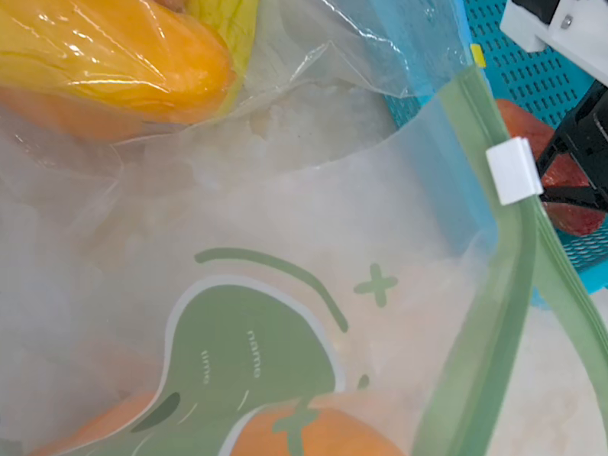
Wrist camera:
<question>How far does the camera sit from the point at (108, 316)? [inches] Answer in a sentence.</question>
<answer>The point at (108, 316) lies at roughly 12.9 inches from the camera.</answer>
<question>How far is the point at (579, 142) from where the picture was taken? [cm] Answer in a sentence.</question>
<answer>The estimated depth of the point at (579, 142) from the camera is 25.7 centimetres.</answer>
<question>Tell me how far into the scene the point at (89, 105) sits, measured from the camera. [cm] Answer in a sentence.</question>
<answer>From where the picture was taken, the point at (89, 105) is about 26.0 centimetres away.</answer>
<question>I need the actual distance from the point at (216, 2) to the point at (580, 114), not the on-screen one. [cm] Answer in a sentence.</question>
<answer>Taking depth into account, the point at (216, 2) and the point at (580, 114) are 21.0 centimetres apart.</answer>
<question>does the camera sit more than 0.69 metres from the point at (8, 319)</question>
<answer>No.</answer>
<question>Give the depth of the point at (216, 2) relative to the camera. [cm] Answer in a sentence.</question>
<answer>The point at (216, 2) appears at a camera distance of 31.4 centimetres.</answer>
